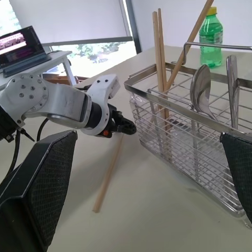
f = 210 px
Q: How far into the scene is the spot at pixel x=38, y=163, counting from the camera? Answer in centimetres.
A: It's 6 centimetres away.
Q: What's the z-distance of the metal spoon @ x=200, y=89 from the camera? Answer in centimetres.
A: Roughly 23 centimetres.
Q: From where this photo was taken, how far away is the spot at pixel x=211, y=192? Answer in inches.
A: It's 11 inches away.
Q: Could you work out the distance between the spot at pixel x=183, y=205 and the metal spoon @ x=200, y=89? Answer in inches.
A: About 6 inches apart.
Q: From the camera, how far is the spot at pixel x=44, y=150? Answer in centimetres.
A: Depth: 7 centimetres.
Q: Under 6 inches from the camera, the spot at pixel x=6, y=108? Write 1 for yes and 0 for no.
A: 0
